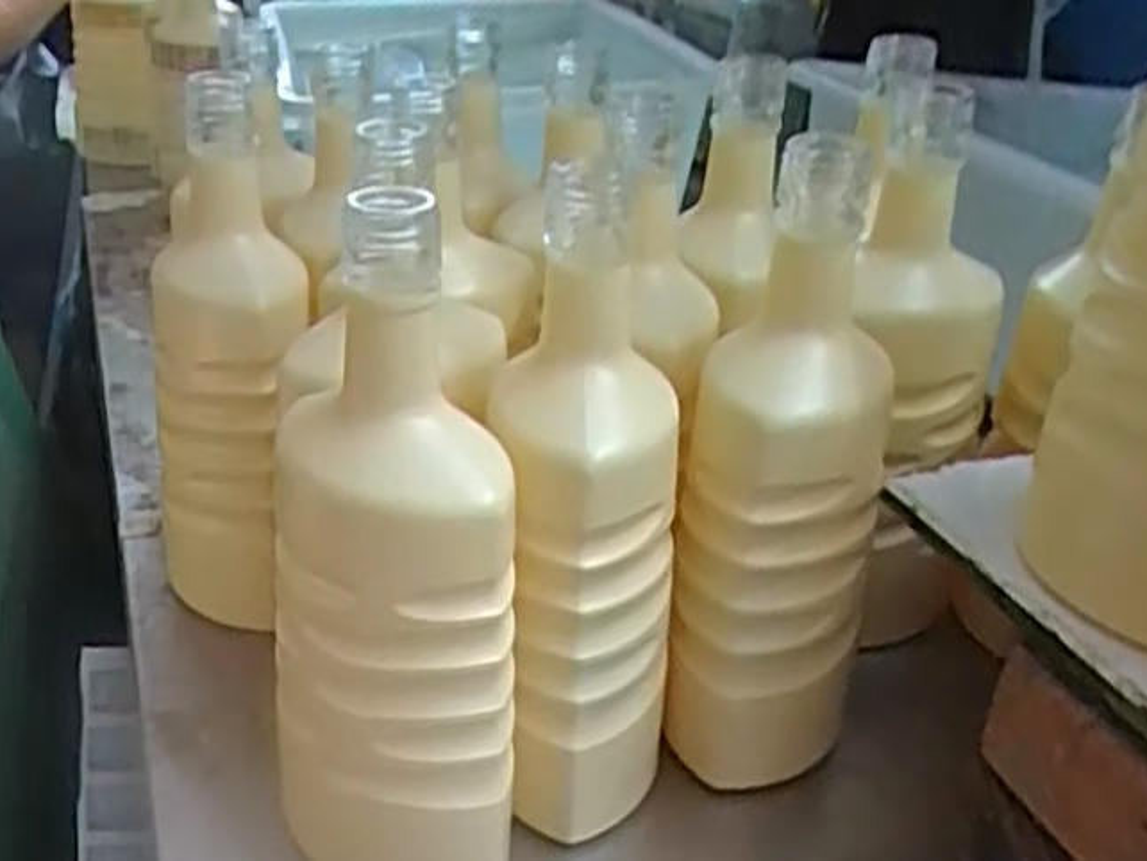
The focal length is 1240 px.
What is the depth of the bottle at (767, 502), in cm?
47.5
